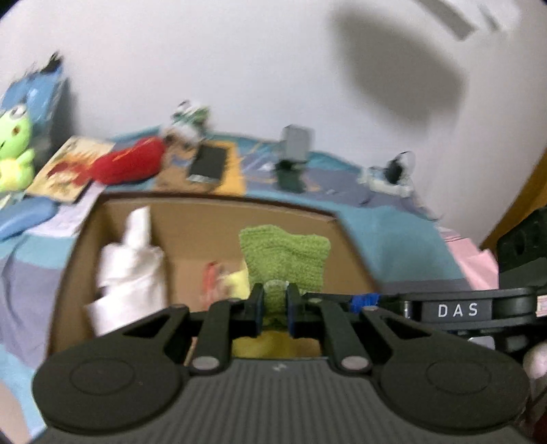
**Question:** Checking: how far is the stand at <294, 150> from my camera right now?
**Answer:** 0.575 metres

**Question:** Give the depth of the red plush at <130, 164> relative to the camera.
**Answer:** 0.417 metres

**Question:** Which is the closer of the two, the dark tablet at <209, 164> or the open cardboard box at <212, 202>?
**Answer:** the open cardboard box

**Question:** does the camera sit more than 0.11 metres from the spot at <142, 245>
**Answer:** yes

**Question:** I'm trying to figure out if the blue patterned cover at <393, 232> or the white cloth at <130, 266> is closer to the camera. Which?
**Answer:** the white cloth

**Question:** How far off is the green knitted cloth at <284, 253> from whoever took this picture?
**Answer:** 0.160 metres

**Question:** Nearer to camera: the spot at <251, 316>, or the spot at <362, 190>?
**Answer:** the spot at <251, 316>

